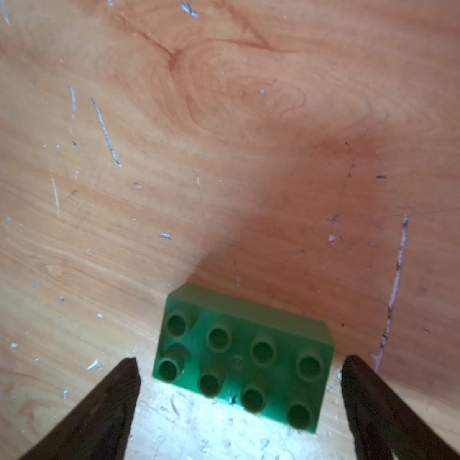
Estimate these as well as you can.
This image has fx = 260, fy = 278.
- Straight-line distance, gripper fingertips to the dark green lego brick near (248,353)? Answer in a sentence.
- The dark green lego brick near (248,353) lies roughly 0.3 in from the fingertips.
